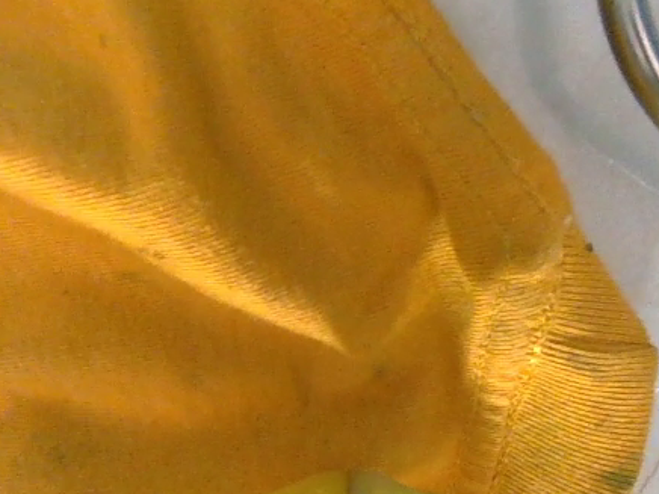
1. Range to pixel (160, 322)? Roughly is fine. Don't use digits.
ten centimetres
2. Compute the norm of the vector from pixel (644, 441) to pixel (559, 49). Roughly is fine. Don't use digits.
six centimetres
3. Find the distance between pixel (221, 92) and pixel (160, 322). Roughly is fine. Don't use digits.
four centimetres
